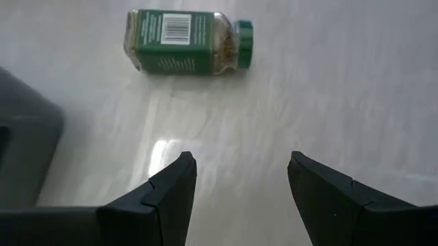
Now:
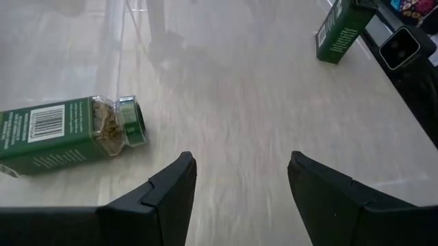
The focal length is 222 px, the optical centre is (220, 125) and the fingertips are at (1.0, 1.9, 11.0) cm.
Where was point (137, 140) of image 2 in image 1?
[244, 65]
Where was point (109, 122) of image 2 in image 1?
[224, 42]
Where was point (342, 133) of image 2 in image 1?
out of view
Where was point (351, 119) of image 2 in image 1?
out of view
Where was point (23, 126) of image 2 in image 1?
[157, 27]
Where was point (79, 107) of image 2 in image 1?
[203, 21]
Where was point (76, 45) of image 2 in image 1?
out of view
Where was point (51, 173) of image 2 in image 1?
[163, 76]
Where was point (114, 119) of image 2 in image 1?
[229, 40]
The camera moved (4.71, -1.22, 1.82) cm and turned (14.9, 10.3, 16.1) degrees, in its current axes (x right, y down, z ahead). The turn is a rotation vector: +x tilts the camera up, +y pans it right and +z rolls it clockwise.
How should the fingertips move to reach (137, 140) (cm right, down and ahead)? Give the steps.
Same point in image 1: (244, 65)
Lens distortion: small
Without the rotation = (244, 65) rotated by (-14.9, -10.3, -16.1) degrees = (195, 125)
Parallax in x = 195 − 137 = 58 px
Pixels from centre = 195 − 220 = -25 px
Depth = (focal length × move right − pixels from centre × move ahead) ÷ parallax = (222 × 4.71 − (-25) × 1.82) ÷ 58 = (1045.62 − (-45.5)) ÷ 58 = 1091.12 ÷ 58 = 18.8 cm
Right of the camera = (x − centre x) × depth ÷ focal length = (137 − 220) × 18.8 ÷ 222 = -7.0 cm
Down from the camera = (y − centre y) × depth ÷ focal length = (140 − 125) × 18.8 ÷ 222 = 1.3 cm
From the fingertips = (right, down, depth) − fingertips = (-7.0, 1.3, 18.8) − (1.0, 1.9, 11.0) = (-8.0, -0.6, 7.8) cm
Between the fingers? no
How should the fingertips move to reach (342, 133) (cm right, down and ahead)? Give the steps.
Same point in image 1: out of view, so can't triangulate
Depth ≈ 24.8 cm
Right of the camera = (x − centre x) × depth ÷ focal length = (342 − 220) × 24.8 ÷ 222 = 13.6 cm
Down from the camera = (y − centre y) × depth ÷ focal length = (133 − 125) × 24.8 ÷ 222 = 0.9 cm
From the fingertips = (right, down, depth) − fingertips = (13.6, 0.9, 24.8) − (1.0, 1.9, 11.0) = (12.6, -1.0, 13.8) cm
Between the fingers? no
